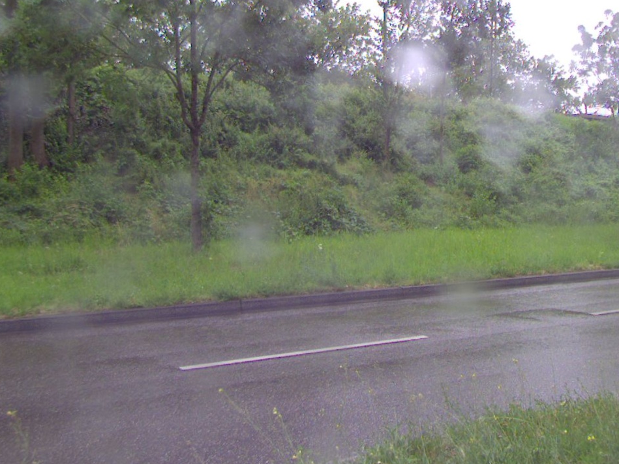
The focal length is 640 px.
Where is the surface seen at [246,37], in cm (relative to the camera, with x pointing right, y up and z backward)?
(-114, 336, -1139)

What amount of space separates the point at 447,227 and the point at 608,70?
8699 mm

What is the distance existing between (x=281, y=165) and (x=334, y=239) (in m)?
6.16

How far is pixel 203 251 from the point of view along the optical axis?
45.0 feet

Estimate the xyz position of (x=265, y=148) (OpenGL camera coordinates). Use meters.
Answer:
(-1.49, 2.73, -21.76)

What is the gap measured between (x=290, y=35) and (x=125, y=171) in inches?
355

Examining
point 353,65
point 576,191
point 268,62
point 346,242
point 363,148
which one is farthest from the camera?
point 353,65

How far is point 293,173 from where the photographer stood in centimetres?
2032

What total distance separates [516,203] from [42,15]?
17.9m

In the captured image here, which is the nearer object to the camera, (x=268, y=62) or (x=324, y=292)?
(x=324, y=292)

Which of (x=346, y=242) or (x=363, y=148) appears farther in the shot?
(x=363, y=148)

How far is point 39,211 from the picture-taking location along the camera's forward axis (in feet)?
51.5

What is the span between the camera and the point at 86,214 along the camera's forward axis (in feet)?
52.8

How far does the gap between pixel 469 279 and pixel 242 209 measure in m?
7.60

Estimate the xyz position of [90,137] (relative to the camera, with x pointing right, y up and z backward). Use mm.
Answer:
(-6388, 2675, -18882)

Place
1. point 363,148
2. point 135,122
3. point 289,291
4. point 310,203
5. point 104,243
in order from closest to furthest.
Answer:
point 289,291 < point 104,243 < point 310,203 < point 135,122 < point 363,148

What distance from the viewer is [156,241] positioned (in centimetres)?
1440

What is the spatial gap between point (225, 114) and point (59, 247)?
10.4 metres

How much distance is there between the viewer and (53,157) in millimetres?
18123

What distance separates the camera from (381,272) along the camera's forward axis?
11608mm

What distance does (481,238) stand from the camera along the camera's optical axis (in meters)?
16.5

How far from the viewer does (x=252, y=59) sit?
1222 cm

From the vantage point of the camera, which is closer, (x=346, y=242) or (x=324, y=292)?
(x=324, y=292)
